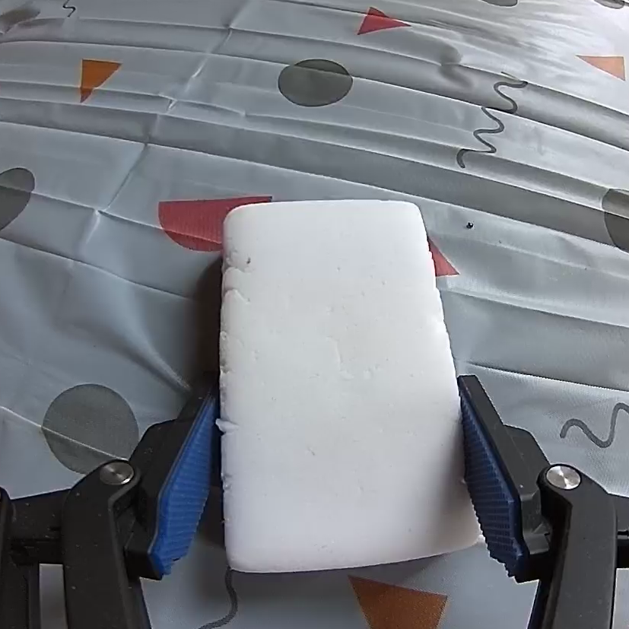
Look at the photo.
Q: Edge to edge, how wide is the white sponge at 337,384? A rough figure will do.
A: 6 centimetres
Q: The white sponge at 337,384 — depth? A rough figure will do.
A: 11 centimetres
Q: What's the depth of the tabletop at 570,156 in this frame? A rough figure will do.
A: 17 centimetres
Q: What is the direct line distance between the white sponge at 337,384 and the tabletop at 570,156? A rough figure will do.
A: 13 centimetres
